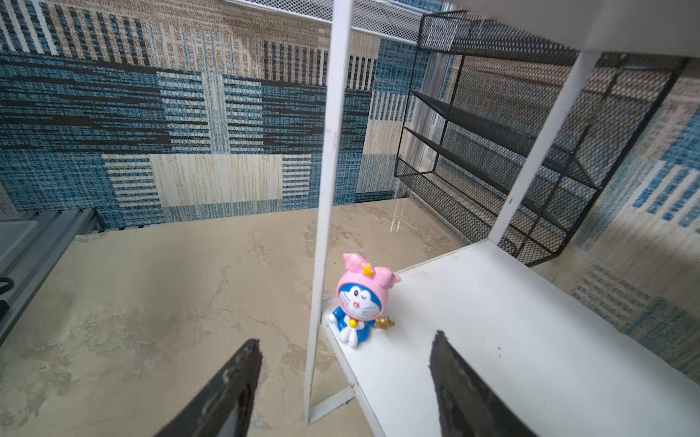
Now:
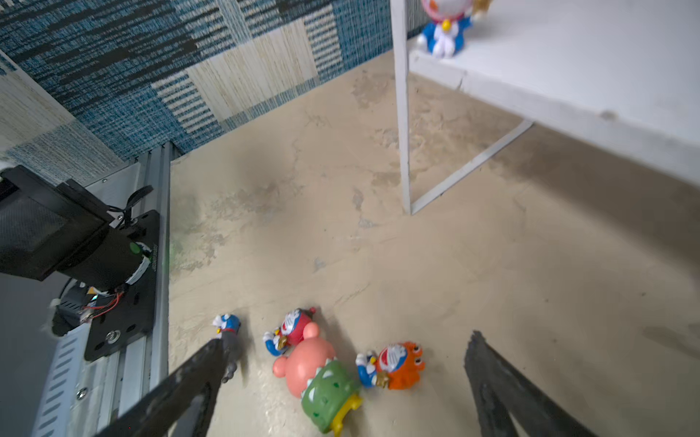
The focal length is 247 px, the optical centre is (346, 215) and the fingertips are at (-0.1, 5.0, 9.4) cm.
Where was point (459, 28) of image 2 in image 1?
[365, 326]
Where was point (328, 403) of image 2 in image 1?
out of view
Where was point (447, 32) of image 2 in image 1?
[353, 327]
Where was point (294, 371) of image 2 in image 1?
out of view
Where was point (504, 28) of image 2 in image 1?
[409, 329]
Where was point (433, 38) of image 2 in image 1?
[343, 321]
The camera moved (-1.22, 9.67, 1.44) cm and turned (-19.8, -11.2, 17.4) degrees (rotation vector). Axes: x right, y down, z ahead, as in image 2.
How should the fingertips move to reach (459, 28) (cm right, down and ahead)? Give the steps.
Match in image 1: (365, 326)
Lens distortion: small, but non-square pixels can throw off triangulation
Depth ≈ 13.7 cm
Right of the camera ≈ 6.3 cm
Down from the camera ≈ -9.7 cm
Offset = (right, down, depth) - fingertips = (6.3, -9.7, 13.7) - (-0.1, 5.0, 9.4) = (6.4, -14.7, 4.3) cm
Between the fingers? no
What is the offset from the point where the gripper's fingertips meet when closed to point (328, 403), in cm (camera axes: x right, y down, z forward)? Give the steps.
Match in image 1: out of view, so can't triangulate
Depth ≈ 16.5 cm
Right of the camera ≈ -1.2 cm
Down from the camera ≈ 11.8 cm
Offset = (right, down, depth) - fingertips = (-1.2, 11.8, 16.5) - (-0.1, 5.0, 9.4) = (-1.1, 6.8, 7.1) cm
Between the fingers? no
